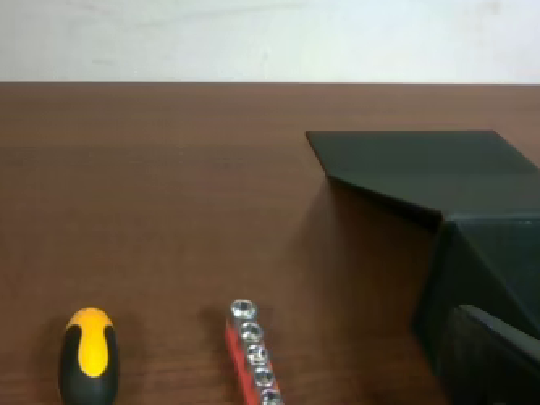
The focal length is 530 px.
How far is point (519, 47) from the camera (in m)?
0.641
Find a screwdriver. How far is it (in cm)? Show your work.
Position in the image: (89, 360)
Edges: (59, 374), (117, 374)
Span in pixels = 117 - 59 = 58 px
Real span: about 2.8 cm
Distance from the camera = focal length * real span / span in pixels = 530 * 2.8 / 58 = 25.6 cm
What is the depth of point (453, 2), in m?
0.604
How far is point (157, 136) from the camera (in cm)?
51.0
